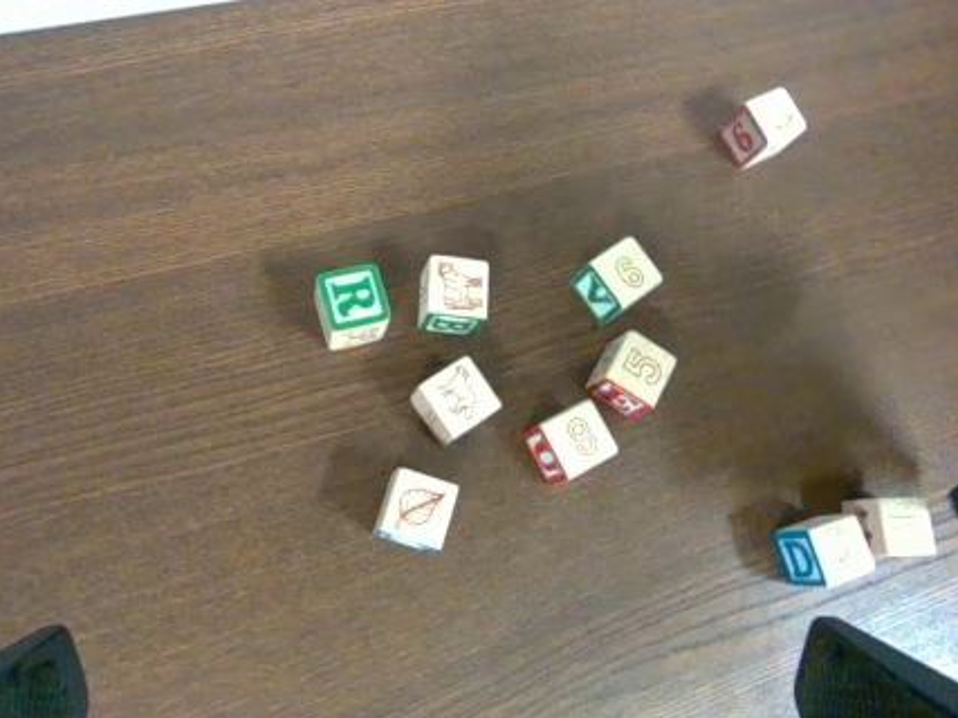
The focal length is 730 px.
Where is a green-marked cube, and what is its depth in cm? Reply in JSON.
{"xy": [351, 299], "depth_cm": 34.9}
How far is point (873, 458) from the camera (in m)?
0.423
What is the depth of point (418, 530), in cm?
33.1
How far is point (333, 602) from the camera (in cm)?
34.7
